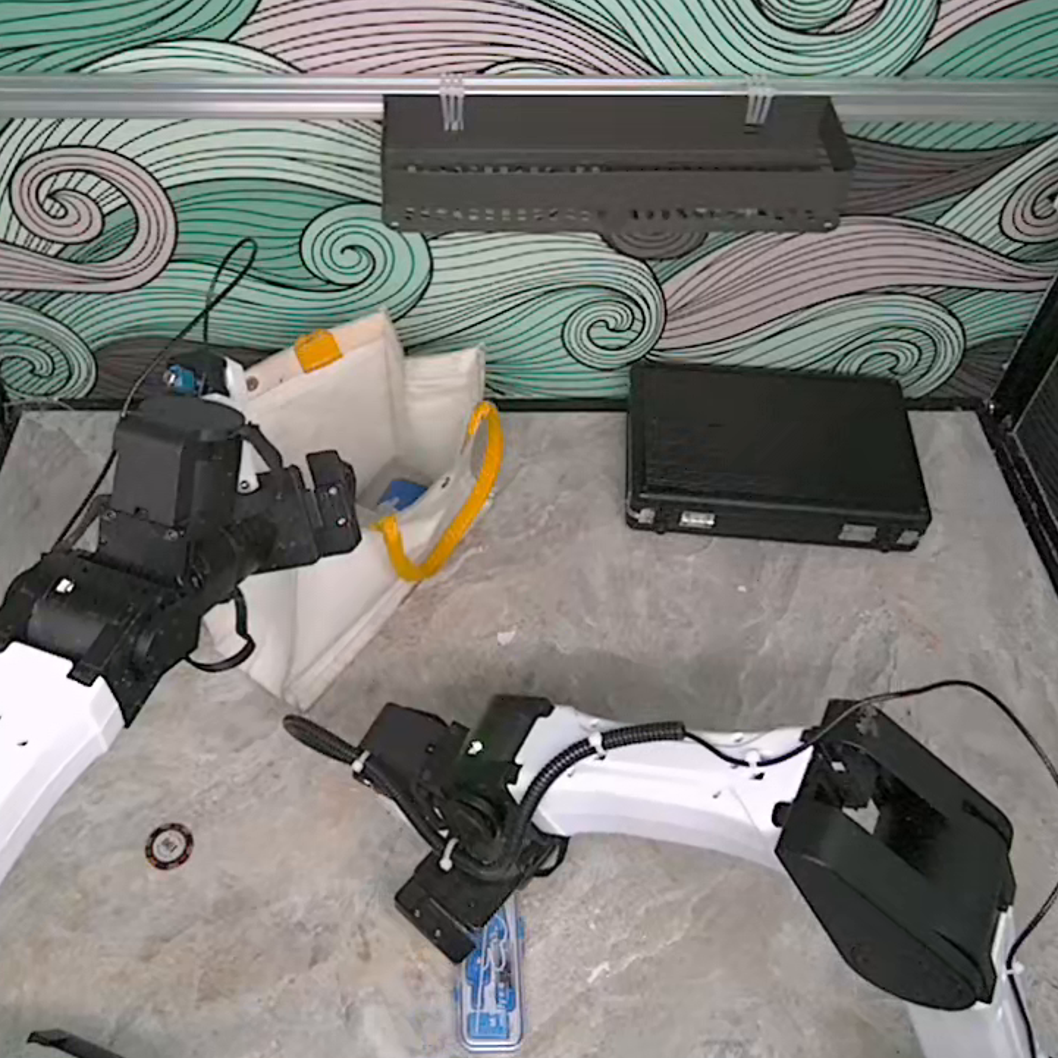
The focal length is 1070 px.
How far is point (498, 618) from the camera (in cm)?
105.1
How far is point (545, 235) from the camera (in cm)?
110.0
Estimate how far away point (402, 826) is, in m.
0.915
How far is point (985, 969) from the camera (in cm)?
50.0
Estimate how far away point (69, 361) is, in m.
1.239
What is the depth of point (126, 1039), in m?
0.809
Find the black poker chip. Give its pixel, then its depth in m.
(170, 845), 0.900 m
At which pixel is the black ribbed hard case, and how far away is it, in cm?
(706, 429), 113.1 cm
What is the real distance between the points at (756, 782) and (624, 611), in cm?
52.9
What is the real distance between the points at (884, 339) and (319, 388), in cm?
66.3
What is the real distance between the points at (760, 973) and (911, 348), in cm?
73.5
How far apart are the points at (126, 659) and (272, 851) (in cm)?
44.7
